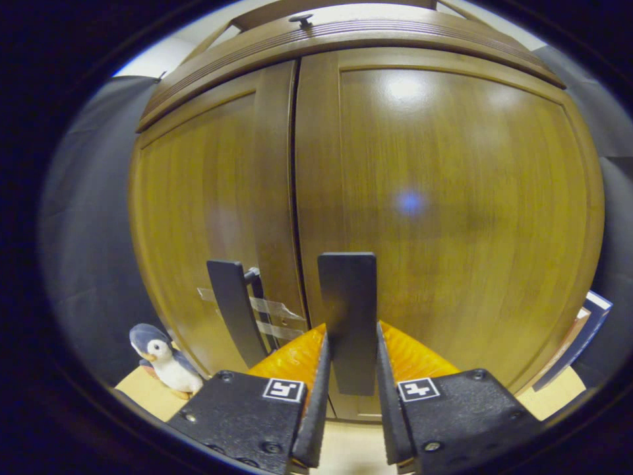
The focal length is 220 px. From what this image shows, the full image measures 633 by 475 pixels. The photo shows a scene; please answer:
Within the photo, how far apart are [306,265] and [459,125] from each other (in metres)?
0.152

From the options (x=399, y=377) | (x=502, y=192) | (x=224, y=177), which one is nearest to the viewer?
(x=399, y=377)

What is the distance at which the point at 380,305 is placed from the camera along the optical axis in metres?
0.137

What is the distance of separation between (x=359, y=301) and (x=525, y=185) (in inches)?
5.63

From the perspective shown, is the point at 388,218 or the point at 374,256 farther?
the point at 388,218

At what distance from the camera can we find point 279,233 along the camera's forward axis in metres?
0.148

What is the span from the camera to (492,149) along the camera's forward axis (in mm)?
90

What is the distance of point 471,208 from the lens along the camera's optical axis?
0.344ft

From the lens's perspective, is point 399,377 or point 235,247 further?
point 235,247

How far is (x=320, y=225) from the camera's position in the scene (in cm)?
13.8

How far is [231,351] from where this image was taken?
21.3 cm

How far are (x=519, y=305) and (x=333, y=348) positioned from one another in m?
0.153

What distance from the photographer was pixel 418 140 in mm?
107

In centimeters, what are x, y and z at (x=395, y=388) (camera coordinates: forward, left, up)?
(5.7, -2.7, -6.6)

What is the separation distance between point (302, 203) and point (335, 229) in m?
0.030

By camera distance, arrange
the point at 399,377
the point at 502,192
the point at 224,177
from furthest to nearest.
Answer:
the point at 224,177, the point at 502,192, the point at 399,377

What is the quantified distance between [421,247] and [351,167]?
0.072 m

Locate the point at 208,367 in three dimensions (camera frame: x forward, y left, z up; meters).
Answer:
(0.263, 0.201, -0.247)

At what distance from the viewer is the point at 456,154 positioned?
0.329 feet

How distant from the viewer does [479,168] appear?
0.097 m

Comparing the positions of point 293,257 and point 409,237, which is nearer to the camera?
point 409,237

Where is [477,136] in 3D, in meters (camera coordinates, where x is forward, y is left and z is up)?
(0.092, -0.100, 0.077)

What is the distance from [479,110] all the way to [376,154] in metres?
0.088
